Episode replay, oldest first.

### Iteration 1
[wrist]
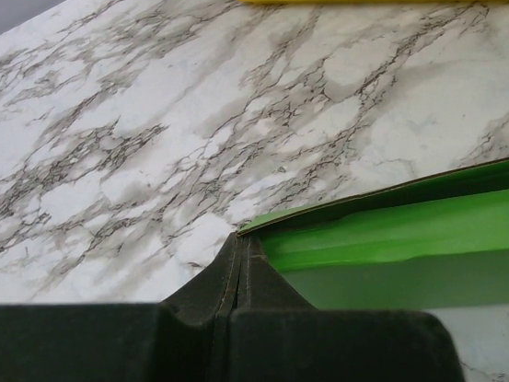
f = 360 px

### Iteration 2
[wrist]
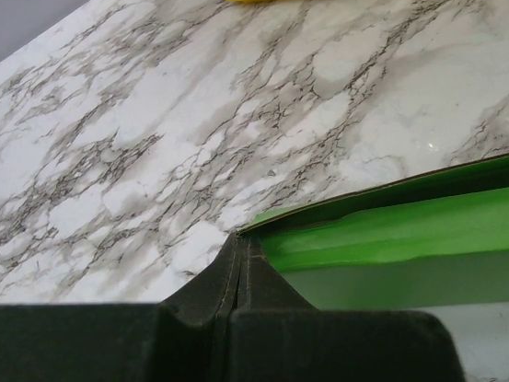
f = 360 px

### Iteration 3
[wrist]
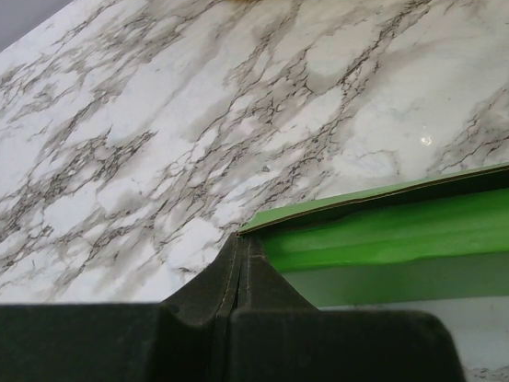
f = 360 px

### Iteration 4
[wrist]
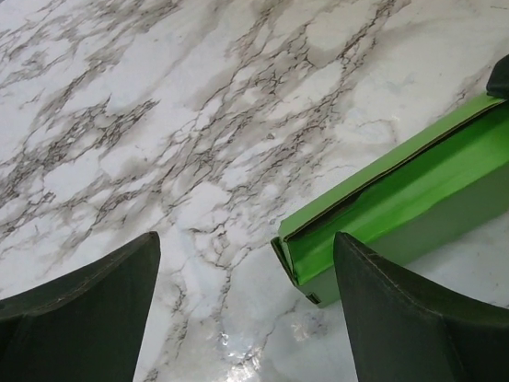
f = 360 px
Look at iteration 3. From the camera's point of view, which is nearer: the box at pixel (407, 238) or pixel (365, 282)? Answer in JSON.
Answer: {"answer": "box at pixel (407, 238)"}
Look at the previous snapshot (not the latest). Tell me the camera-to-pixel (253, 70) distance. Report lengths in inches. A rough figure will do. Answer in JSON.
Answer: {"answer_in": 12}
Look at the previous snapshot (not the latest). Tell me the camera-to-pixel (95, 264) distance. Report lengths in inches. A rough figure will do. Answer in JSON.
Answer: {"answer_in": 11}
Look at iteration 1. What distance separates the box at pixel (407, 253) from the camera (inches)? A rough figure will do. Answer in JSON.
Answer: {"answer_in": 5}
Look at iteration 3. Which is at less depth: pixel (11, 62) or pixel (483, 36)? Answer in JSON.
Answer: {"answer": "pixel (483, 36)"}
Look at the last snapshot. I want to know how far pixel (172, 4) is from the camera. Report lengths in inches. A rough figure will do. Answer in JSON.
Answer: {"answer_in": 15}
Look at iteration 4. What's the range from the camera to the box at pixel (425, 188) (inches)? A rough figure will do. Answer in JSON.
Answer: {"answer_in": 6}
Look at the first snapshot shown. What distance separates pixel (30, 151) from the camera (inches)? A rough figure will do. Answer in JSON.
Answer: {"answer_in": 14}
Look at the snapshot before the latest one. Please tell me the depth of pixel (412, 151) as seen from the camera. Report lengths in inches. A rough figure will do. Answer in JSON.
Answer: {"answer_in": 9}
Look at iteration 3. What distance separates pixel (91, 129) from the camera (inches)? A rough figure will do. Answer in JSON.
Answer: {"answer_in": 14}
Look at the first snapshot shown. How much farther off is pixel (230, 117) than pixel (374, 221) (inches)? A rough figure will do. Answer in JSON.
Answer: {"answer_in": 7}
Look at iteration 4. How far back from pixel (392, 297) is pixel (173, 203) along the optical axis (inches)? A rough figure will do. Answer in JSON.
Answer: {"answer_in": 8}
